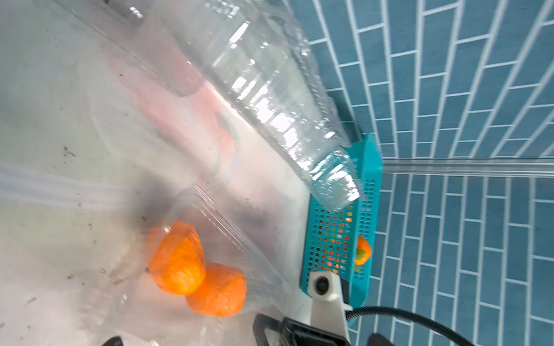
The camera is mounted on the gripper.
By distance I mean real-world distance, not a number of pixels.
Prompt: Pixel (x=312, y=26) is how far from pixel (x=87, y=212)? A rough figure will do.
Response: 40 cm

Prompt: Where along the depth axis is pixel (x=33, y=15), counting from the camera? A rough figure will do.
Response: 13 cm

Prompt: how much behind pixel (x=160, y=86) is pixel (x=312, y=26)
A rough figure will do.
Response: 21 cm

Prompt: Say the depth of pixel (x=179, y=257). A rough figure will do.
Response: 16 cm

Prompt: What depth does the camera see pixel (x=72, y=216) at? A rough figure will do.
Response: 15 cm

